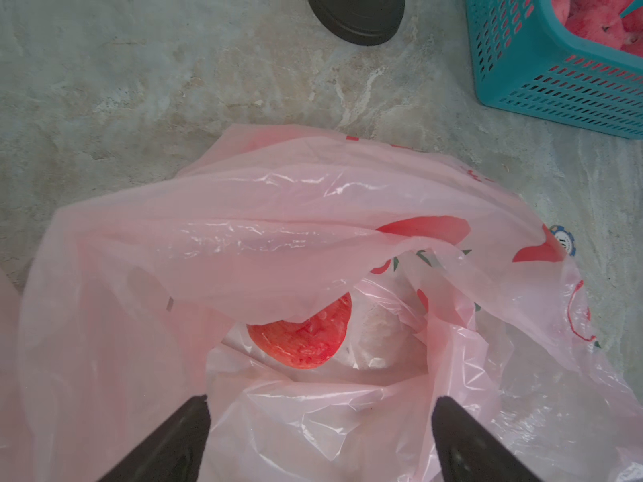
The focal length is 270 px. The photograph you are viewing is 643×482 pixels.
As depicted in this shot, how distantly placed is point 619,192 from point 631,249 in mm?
71

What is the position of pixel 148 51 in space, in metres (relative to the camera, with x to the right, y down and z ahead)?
(-0.148, -0.152, 0.237)

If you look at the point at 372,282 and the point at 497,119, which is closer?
the point at 372,282

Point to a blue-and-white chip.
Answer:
[563,239]

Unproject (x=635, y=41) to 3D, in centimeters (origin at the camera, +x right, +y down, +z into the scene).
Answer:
(36.5, -21.7, 31.7)

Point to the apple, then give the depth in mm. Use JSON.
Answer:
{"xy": [302, 338], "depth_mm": 163}

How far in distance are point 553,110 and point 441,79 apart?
0.133m

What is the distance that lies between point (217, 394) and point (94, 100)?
0.235 m

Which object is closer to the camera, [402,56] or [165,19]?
[165,19]

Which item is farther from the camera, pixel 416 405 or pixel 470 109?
pixel 470 109

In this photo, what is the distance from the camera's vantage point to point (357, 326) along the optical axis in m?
0.230

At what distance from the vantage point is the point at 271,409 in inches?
7.91

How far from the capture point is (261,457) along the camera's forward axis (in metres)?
0.193

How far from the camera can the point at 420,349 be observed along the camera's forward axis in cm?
23.9

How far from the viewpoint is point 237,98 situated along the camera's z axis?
249 millimetres

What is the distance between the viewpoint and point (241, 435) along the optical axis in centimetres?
19.3

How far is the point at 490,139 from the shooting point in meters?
0.312

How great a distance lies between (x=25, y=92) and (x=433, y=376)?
367mm

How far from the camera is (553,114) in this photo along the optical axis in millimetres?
320
